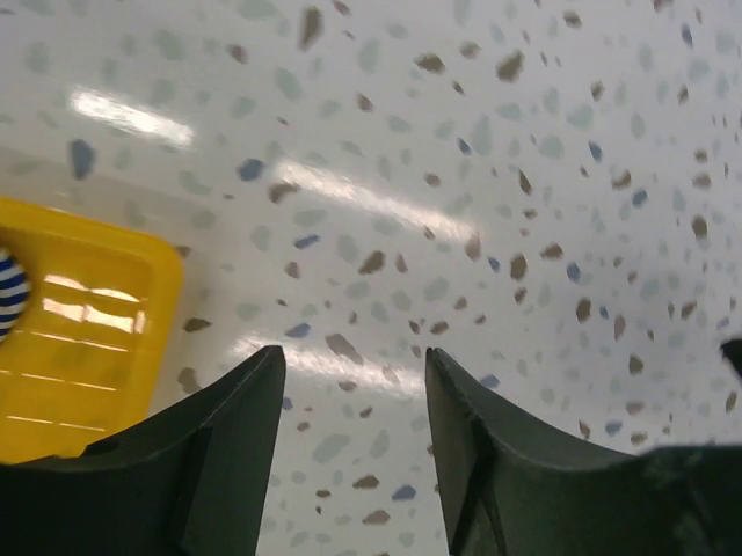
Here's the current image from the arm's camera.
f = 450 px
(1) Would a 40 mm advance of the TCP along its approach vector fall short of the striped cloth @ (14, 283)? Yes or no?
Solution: yes
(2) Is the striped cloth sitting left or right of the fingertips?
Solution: left
